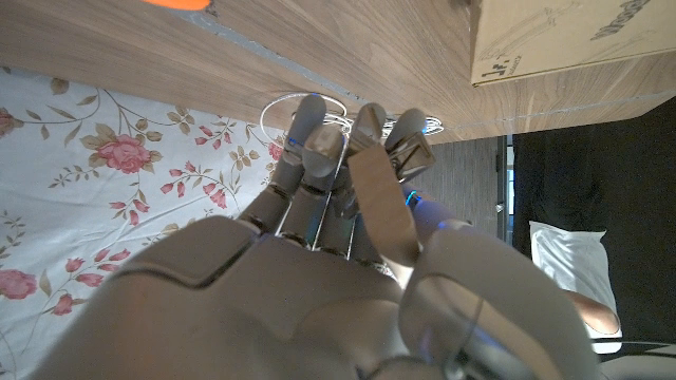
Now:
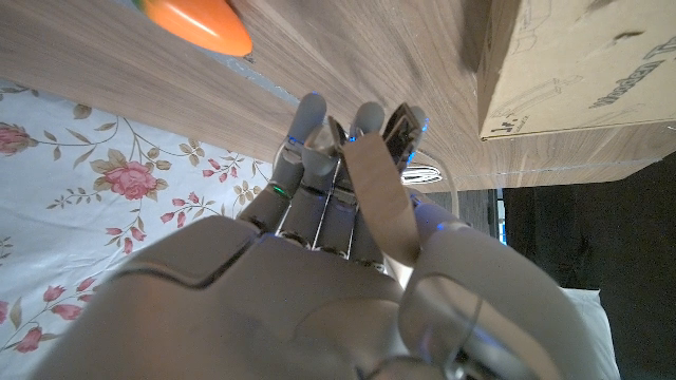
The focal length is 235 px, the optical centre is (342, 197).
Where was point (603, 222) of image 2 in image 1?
[618, 162]
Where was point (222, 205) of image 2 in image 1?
[220, 172]
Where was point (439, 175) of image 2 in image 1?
[441, 126]
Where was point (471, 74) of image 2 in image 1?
[464, 8]
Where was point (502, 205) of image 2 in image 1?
[511, 151]
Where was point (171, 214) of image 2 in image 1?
[170, 185]
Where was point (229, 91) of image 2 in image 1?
[202, 51]
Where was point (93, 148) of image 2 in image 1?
[79, 124]
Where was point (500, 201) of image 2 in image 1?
[509, 147]
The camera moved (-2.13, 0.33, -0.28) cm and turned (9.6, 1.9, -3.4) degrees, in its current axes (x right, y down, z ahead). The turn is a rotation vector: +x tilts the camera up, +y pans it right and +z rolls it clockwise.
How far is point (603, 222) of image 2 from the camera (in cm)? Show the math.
Same point in image 1: (618, 162)
Lens distortion: small
Corrected for the turn = (618, 162) rotated by (-9.6, -1.9, 3.4) degrees = (599, 218)
Parallax in x = 599 - 603 = -4 px, too small to triangulate
Estimated depth ~ 131.3 cm
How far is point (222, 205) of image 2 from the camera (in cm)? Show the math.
Same point in image 1: (220, 172)
Lens distortion: small
Corrected for the turn = (220, 172) rotated by (-9.6, -1.9, 3.4) degrees = (211, 204)
Parallax in x = 211 - 222 = -11 px
Pixels from centre = 211 - 342 = -131 px
Depth = (focal length * move right - pixels from centre * move ahead) / parallax = (235 * (-2.13) - (-131) * (-0.28)) / (-11) = (-500.55 - 36.68) / (-11) = -537.23 / (-11) = 48.8 cm
